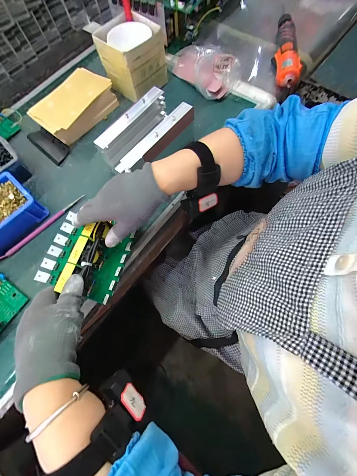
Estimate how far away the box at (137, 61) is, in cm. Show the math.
Edge pixels: (121, 12), (159, 87)
Actual span parallel to the image plane: about 19.2 cm
Span in pixels = sqrt((159 - 121)^2 + (87 - 12)^2) = 84 px
Focal length: about 210 px
Distance = focal length * actual span / span in pixels = 210 * 19.2 / 84 = 48.0 cm
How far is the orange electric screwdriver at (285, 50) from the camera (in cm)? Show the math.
Edge pixels: (280, 17), (292, 88)
Actual span parallel to the image plane: about 17.7 cm
Span in pixels = sqrt((292 - 280)^2 + (88 - 17)^2) = 72 px
Distance = focal length * actual span / span in pixels = 210 * 17.7 / 72 = 51.6 cm
